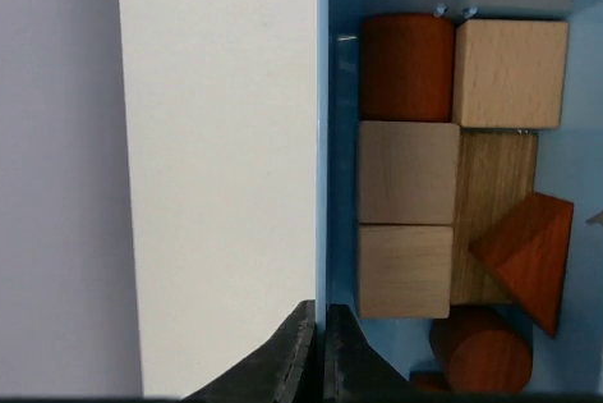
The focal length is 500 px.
1. If a loop walks image rows from top to bottom, which of the reddish wedge or the tan cube located at [510, 72] does it hit last?
the reddish wedge
2. Which horizontal direction in the camera image points from the tan cube located at [510, 72] toward the reddish cylinder located at [408, 65]: left or right?
left
3. To centre the reddish wedge, which direction would be counterproductive to pan, left or right?
left
4. After a top-bottom mirror of this image, would the reddish wedge sit in the left or right half?
right
5. Which way, left or right in the image, would the tan cube located at [510, 72] be shoved if the reddish cylinder located at [408, 65] were pushed straight into it?
right
